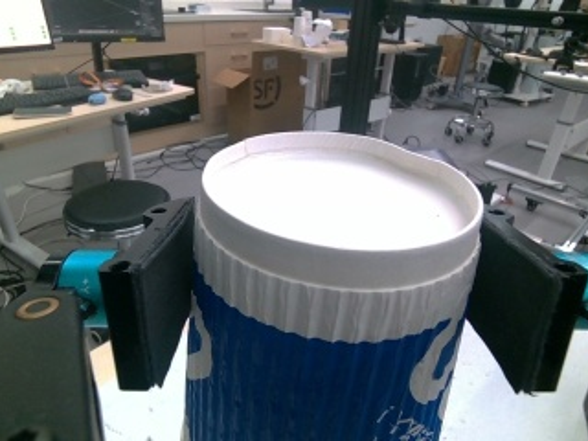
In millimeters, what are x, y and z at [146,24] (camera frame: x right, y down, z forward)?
(-643, -850, 1710)

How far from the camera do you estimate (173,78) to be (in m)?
2.620

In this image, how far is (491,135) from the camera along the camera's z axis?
10.646 ft

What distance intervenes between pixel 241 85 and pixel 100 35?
1.059 metres

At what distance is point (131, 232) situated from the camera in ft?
3.786

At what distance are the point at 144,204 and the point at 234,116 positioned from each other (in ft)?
5.425

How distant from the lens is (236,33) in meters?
2.829

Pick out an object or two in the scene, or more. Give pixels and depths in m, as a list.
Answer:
- desk [79,114]: 1.273 m
- cardboard box [265,94]: 2.607 m

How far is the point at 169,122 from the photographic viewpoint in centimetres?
274.3

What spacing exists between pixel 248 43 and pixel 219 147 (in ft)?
2.689

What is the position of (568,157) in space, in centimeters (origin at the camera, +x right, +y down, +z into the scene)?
(207.1, -47.9, 302.3)

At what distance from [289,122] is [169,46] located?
917mm

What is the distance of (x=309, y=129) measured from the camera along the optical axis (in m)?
2.414

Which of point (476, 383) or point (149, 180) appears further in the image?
point (149, 180)

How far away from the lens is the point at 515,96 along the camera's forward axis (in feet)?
14.784

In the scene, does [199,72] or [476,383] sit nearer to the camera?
[476,383]

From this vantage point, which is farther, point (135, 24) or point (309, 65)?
point (309, 65)

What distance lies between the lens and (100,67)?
5.721 feet
